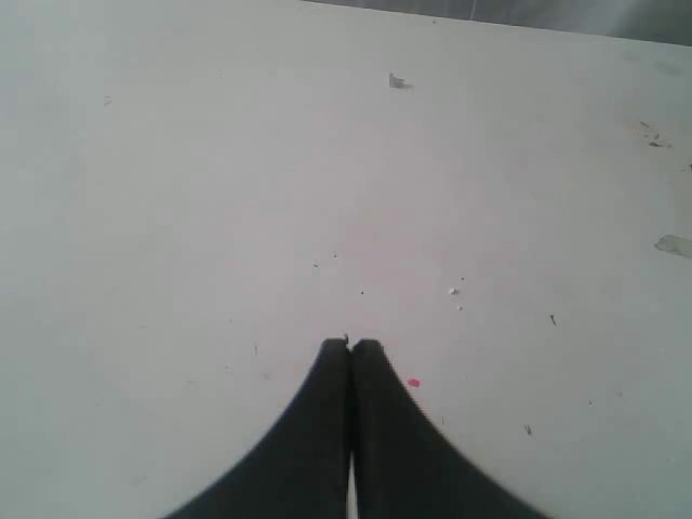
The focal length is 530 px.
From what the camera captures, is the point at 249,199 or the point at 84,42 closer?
the point at 249,199

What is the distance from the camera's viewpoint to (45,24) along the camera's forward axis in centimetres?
55.8

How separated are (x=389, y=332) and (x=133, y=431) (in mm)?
132

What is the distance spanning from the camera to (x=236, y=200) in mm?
363

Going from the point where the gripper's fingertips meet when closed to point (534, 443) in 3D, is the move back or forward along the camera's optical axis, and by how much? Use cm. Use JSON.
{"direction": "forward", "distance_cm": 12.4}

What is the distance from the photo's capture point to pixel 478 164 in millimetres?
416

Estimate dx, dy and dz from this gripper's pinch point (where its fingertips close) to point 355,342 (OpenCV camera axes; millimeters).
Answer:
(4, 24, 160)

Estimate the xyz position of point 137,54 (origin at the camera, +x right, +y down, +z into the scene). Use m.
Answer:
(-0.200, -0.175, 0.521)

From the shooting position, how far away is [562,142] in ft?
1.474

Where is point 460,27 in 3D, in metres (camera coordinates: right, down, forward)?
(0.135, -0.242, 0.623)

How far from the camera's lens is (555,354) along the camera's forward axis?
284mm

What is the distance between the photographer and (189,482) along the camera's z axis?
0.220 meters

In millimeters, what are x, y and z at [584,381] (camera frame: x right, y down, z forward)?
(122, 74, 272)

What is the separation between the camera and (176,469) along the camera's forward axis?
0.223 m

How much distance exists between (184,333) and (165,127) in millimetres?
212

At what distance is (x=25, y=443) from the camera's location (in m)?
0.227

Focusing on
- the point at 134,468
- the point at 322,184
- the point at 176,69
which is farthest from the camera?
the point at 176,69

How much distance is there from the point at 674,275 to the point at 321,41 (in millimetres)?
400

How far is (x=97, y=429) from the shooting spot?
0.769ft

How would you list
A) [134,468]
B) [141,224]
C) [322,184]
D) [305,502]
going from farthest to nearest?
[322,184], [141,224], [134,468], [305,502]

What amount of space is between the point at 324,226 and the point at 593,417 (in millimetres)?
185

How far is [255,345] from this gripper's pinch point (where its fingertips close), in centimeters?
16.3

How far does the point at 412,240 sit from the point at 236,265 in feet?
0.370

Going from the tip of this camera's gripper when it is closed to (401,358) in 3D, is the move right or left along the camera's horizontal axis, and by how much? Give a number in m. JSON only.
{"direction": "right", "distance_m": 0.028}

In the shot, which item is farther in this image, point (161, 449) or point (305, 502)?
point (161, 449)

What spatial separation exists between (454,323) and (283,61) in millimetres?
344

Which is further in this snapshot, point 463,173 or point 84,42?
point 84,42
